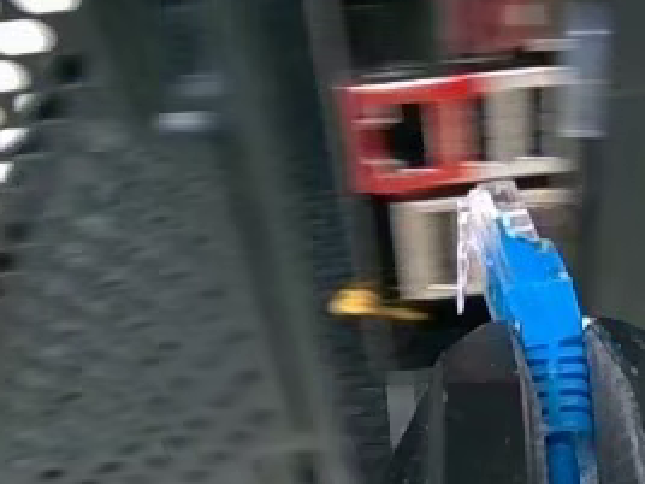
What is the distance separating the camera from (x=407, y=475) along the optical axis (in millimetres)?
72

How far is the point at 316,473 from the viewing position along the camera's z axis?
0.20 metres

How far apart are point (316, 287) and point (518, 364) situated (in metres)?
0.09

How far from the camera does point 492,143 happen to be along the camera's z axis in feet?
0.50

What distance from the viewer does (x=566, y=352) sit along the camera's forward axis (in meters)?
0.09

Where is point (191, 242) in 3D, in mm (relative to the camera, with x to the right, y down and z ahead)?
(-21, 0, 163)

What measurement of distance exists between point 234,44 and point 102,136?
0.03m

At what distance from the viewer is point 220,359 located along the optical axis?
0.593 feet

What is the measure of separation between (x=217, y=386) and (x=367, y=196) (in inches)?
2.02

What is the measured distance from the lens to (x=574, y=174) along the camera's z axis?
6.02 inches

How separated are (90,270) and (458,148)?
0.06 m

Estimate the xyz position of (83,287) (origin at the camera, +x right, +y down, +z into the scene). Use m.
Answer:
(-0.039, 0.008, 0.165)

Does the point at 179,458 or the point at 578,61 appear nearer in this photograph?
the point at 578,61

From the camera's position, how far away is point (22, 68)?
5.36 inches

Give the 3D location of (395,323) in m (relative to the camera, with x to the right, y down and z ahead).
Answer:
(0.014, 0.015, 0.178)

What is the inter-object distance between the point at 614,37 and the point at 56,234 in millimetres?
91

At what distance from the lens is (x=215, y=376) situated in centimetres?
18.3

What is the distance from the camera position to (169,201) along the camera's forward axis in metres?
0.16

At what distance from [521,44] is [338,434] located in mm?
93
